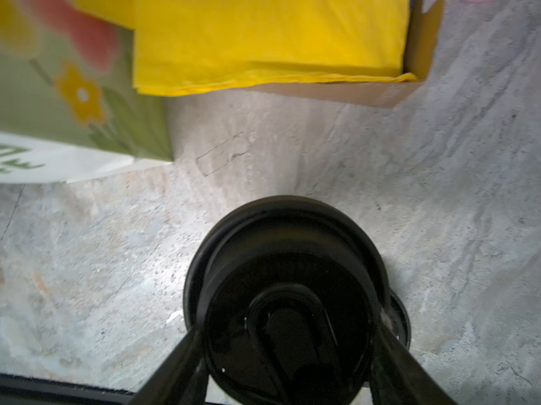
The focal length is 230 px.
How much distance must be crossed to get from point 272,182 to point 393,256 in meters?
0.139

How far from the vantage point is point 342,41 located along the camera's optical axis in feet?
0.571

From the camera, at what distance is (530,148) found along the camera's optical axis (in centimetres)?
20.0

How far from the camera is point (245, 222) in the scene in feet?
0.294

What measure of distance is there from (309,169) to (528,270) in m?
0.238

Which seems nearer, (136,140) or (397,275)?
(136,140)

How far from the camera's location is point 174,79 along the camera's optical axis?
0.485 ft

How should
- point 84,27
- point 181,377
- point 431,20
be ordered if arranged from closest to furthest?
point 181,377 < point 84,27 < point 431,20

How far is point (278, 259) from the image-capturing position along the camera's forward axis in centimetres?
7.9

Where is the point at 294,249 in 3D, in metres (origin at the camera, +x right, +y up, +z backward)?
(0.009, -0.015, -0.078)

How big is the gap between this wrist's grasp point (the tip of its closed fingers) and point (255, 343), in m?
0.016

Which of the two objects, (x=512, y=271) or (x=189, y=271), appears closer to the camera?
(x=189, y=271)

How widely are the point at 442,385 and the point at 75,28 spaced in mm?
402

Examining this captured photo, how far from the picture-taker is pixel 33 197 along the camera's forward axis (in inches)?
9.81

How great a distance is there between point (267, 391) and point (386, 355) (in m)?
0.047

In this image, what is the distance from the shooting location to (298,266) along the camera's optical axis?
79mm

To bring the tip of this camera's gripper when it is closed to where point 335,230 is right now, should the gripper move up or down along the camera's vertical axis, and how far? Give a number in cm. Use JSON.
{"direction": "up", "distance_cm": 3.9}

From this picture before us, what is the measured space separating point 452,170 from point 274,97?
7.29 inches

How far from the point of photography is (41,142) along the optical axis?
0.372ft

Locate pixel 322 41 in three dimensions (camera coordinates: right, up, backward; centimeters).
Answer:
(4.1, 11.7, -17.3)

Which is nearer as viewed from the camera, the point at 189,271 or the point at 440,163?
the point at 189,271

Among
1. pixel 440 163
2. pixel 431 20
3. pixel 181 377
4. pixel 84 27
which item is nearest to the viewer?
pixel 181 377

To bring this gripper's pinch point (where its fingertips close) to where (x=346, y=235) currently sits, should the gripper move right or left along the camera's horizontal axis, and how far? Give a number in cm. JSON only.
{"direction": "right", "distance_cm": 2.4}

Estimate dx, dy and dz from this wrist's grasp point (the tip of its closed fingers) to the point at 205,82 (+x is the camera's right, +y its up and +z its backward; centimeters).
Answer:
(-4.8, 12.2, -5.5)

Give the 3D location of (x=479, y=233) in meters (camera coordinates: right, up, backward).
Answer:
(0.207, -0.028, -0.211)

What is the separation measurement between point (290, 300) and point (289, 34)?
174mm

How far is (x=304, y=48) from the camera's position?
0.564 ft
